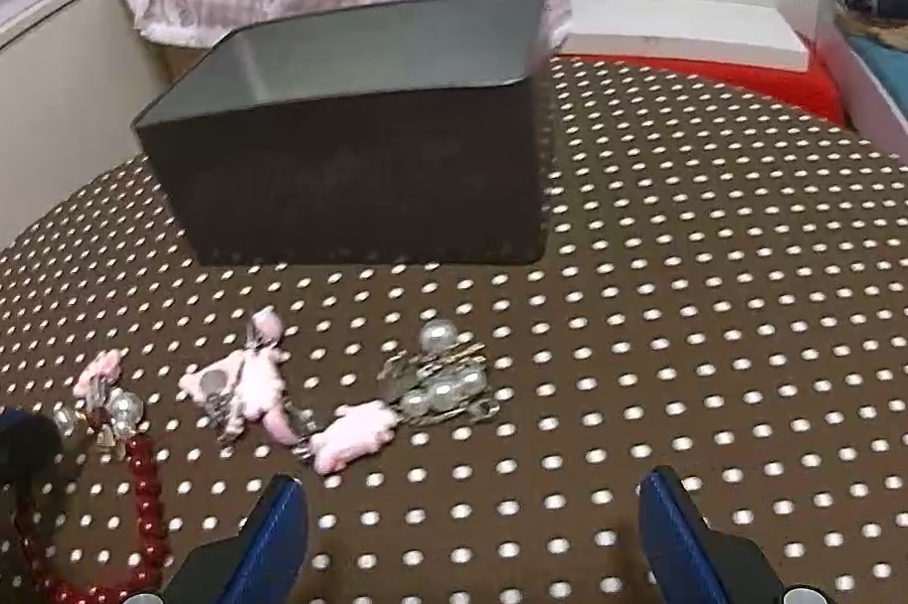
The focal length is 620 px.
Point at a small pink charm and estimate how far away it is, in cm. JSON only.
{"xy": [364, 430], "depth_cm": 16.4}
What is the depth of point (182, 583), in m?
0.080
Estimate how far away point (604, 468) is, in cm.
15.5
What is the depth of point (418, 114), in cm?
17.2
